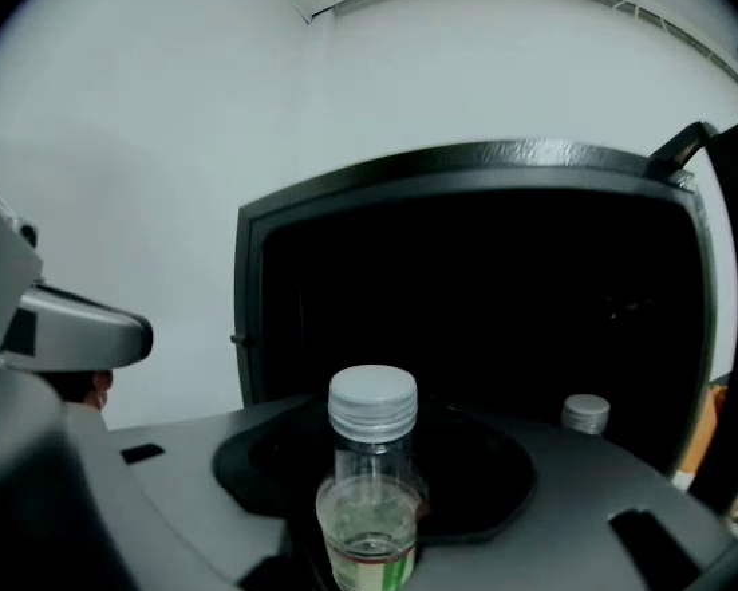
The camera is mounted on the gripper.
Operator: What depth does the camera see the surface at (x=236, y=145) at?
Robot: 0.452m
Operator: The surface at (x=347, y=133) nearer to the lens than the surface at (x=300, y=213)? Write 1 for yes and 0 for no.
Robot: 0
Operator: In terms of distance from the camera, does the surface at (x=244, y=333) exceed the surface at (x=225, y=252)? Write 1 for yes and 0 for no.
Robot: 0
